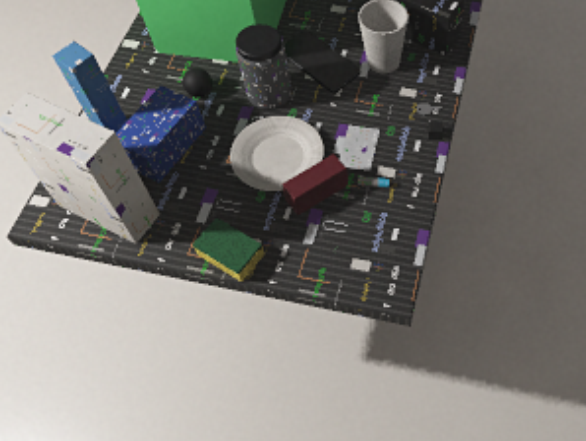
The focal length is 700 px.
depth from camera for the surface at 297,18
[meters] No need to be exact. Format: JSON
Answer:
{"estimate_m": 1.3}
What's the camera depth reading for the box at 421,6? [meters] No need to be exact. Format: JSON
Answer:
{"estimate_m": 1.2}
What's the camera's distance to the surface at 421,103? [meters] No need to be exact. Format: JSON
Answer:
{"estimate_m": 1.2}
